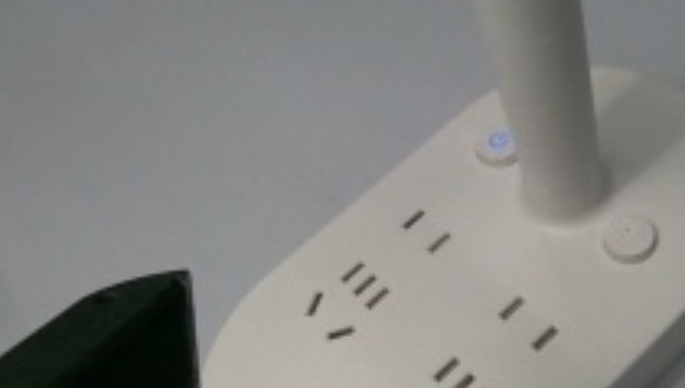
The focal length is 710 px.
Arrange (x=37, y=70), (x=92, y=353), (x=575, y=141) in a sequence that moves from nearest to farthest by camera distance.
(x=92, y=353)
(x=575, y=141)
(x=37, y=70)

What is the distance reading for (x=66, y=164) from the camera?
34.2cm

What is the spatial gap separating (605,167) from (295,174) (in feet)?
0.419

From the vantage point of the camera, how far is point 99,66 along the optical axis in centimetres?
37.5

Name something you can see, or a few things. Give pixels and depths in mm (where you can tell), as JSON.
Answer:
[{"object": "plain round button", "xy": [631, 239], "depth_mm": 180}, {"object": "small lit button", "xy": [497, 145]}]

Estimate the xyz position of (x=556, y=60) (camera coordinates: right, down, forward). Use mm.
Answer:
(46, -29, 149)

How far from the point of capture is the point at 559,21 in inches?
5.59

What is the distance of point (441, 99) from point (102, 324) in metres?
0.216

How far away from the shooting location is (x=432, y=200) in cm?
21.5

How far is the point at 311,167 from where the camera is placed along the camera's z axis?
284mm

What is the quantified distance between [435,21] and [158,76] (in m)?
0.135

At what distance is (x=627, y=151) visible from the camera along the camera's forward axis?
0.198 metres

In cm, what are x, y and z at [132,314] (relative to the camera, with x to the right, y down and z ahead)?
(-2.2, 1.3, 7.8)

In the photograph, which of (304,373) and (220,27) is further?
(220,27)

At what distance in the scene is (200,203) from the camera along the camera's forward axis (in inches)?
11.65

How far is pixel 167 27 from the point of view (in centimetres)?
37.3

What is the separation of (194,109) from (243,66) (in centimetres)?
2.9

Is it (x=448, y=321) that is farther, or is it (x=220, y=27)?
(x=220, y=27)
